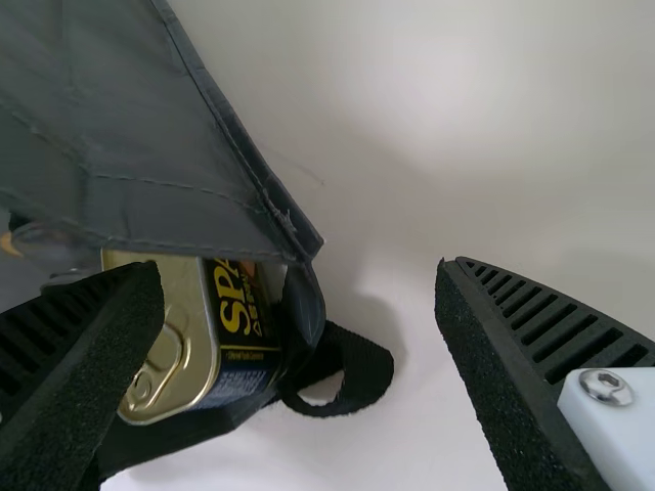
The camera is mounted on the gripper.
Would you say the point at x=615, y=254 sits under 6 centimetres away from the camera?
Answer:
no
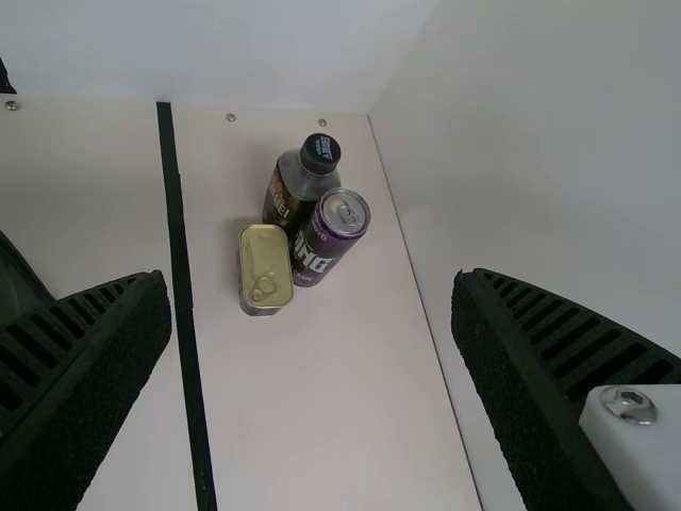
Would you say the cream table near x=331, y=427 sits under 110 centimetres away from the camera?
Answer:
yes
